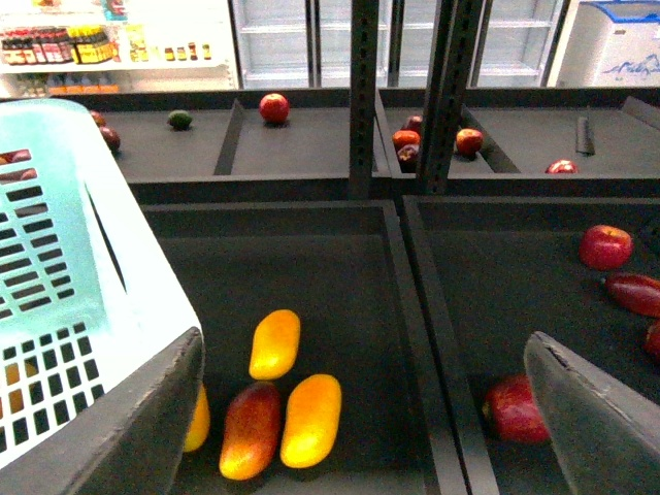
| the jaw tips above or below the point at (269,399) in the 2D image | above |
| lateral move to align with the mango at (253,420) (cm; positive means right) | -10 |
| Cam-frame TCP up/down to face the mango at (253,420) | down |
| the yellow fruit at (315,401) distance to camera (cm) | 51 |
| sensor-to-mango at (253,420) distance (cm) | 48 |
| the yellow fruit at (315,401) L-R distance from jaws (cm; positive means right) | -3 |
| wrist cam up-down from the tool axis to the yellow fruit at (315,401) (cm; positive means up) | -34 |
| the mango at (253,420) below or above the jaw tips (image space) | below |
